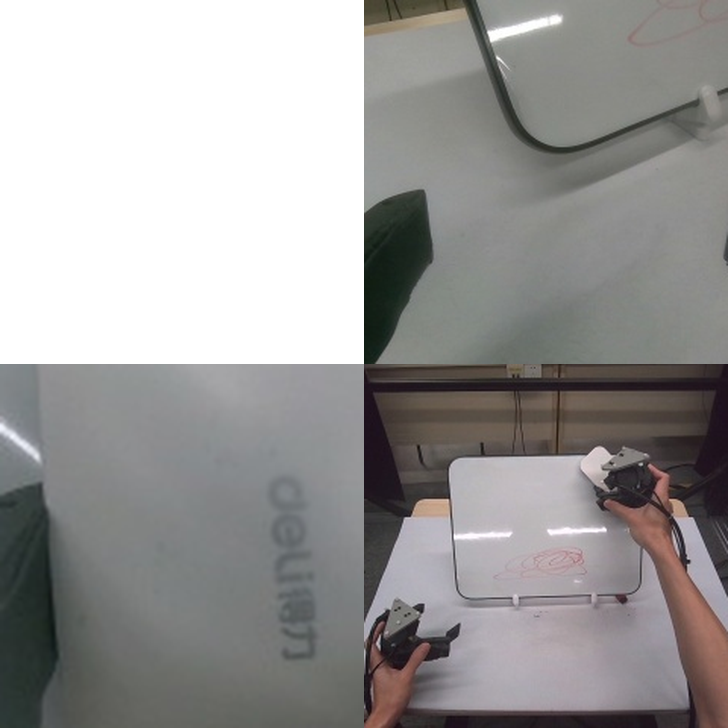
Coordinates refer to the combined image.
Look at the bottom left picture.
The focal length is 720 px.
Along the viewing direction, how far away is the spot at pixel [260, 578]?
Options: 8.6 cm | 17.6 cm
8.6 cm

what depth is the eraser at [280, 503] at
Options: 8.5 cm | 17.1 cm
8.5 cm

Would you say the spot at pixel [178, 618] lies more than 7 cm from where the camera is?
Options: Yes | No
Yes

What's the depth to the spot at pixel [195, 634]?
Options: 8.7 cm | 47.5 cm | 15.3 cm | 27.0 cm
8.7 cm

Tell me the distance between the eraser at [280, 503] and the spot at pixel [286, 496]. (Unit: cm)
0.1 cm

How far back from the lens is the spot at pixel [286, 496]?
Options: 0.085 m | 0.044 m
0.085 m

